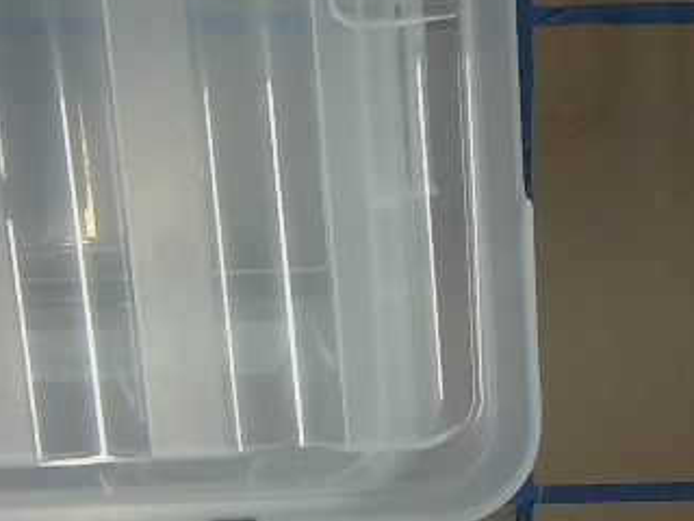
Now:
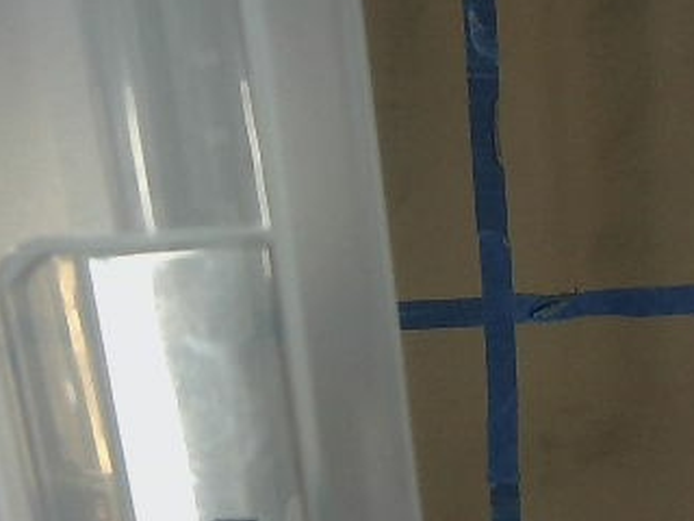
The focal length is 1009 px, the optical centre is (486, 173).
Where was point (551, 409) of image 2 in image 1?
[556, 92]
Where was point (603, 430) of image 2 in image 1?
[592, 109]
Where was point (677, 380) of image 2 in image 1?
[644, 73]
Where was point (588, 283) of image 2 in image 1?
out of view
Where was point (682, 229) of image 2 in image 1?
out of view
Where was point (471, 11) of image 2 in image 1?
out of view
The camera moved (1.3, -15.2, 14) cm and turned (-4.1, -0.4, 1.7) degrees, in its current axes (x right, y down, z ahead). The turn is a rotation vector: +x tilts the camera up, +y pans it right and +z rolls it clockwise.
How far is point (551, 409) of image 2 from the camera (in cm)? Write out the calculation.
Match in image 1: (556, 92)
Lens distortion: small
Corrected for the turn = (556, 92) rotated by (4.1, 0.4, -1.7) degrees = (560, 17)
Parallax in y = 17 − 409 = -392 px
Pixels from centre = 17 − 173 = -156 px
Depth = (focal length × move down − pixels from centre × move ahead) / parallax = (1009 × (-15.2) − (-156) × 14) / (-392) = (-15336.8 − (-2184)) / (-392) = -13152.8 / (-392) = 33.6 cm
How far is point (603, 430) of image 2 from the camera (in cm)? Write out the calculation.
Match in image 1: (592, 109)
Lens distortion: small
Corrected for the turn = (592, 109) rotated by (4.1, 0.4, -1.7) degrees = (597, 33)
Parallax in y = 33 − 430 = -397 px
Pixels from centre = 33 − 173 = -140 px
Depth = (focal length × move down − pixels from centre × move ahead) / parallax = (1009 × (-15.2) − (-140) × 14) / (-397) = (-15336.8 − (-1960)) / (-397) = -13376.8 / (-397) = 33.7 cm
